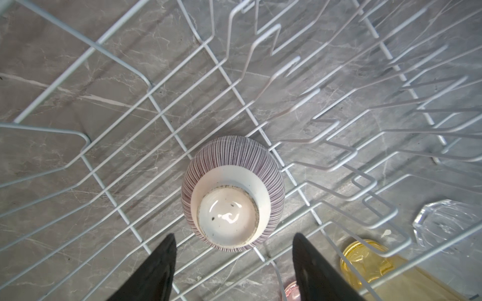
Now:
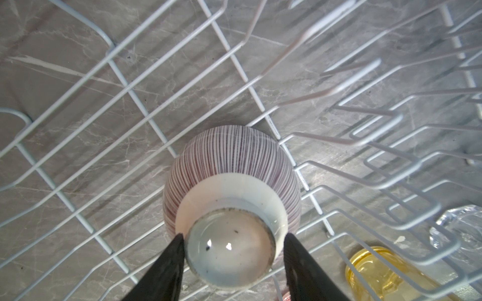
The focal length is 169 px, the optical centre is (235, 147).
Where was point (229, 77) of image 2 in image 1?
[232, 102]
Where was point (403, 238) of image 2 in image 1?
[389, 231]
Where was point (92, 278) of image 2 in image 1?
[123, 268]
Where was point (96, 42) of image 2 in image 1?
[138, 83]
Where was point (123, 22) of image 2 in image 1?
[157, 69]
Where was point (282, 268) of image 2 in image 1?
[283, 257]
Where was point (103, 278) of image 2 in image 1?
[132, 269]
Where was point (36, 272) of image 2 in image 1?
[79, 262]
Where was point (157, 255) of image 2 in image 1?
hidden
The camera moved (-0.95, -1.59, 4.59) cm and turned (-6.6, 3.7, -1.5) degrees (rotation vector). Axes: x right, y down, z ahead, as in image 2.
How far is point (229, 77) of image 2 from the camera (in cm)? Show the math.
Match in image 1: (232, 102)
Lens distortion: small
Without the rotation = (232, 102) rotated by (6.6, -3.7, 1.5) degrees = (222, 80)
Shift in x = 222 - 229 = -7 px, too small to triangulate
Depth by eye ≈ 15.3 cm
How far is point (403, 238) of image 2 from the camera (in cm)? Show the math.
Match in image 1: (389, 231)
Lens distortion: small, but non-square pixels can throw off triangulation
Depth by eye ≈ 18.5 cm
